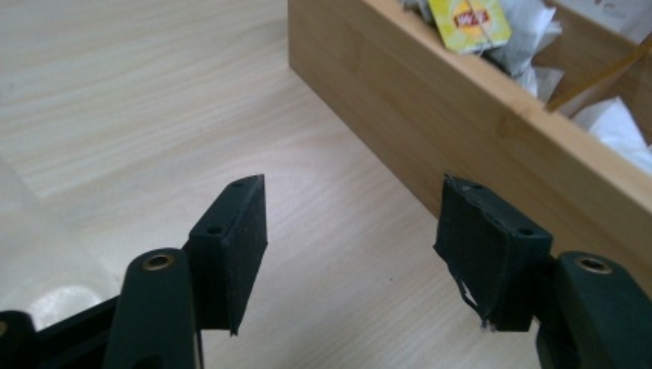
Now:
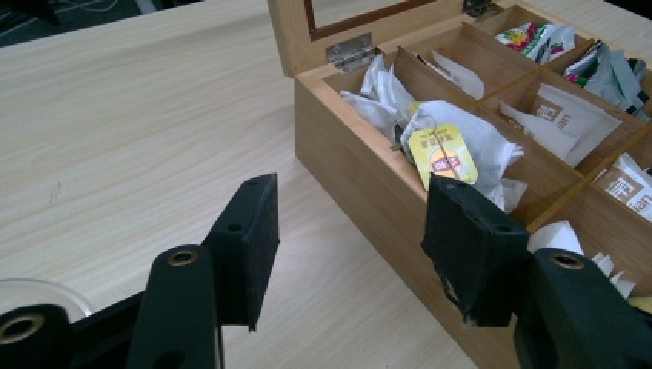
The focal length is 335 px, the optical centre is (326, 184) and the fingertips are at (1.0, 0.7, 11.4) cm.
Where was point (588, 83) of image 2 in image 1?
out of view
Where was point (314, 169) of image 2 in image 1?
[308, 75]
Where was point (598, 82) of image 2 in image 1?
out of view
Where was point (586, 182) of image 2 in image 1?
[643, 51]
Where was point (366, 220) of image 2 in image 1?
[369, 122]
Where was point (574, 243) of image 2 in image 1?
[627, 122]
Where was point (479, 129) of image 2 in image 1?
out of view
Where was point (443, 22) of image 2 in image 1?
out of view
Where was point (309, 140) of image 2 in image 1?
[304, 35]
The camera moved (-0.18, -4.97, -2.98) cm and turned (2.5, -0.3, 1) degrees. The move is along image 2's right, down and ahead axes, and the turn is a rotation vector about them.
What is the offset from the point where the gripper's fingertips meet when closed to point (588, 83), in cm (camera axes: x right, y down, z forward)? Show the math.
In image 1: out of view, so can't triangulate
Depth by eye: about 21.8 cm
Right of the camera: about 17.3 cm
Down from the camera: about -6.7 cm
From the fingertips = (right, down, depth) - fingertips = (17.3, -6.7, 21.8) - (1.0, 0.7, 11.4) = (16.3, -7.4, 10.4) cm
Would closing now pinch that exact spot? no
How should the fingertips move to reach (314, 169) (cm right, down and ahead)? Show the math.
In image 1: (308, 75)
Lens distortion: small
With the camera's turn undone = (308, 75) rotated by (-2.5, 0.3, -1) degrees = (308, 91)
Shift in y = 91 - 169 = -78 px
Pixels from centre = 91 - 184 = -93 px
Depth = (focal length * move down - pixels from centre * move ahead) / shift = (335 * (-4.97) - (-93) * (-2.98)) / (-78) = (-1664.95 - 277.14) / (-78) = -1942.09 / (-78) = 24.9 cm
Right of the camera = (x - centre x) * depth / focal length = (314 - 326) * 24.9 / 335 = -0.9 cm
Down from the camera = (y - centre y) * depth / focal length = (169 - 184) * 24.9 / 335 = -1.1 cm
From the fingertips = (right, down, depth) - fingertips = (-0.9, -1.1, 24.9) - (1.0, 0.7, 11.4) = (-1.9, -1.8, 13.5) cm
Would closing now pinch that exact spot? no
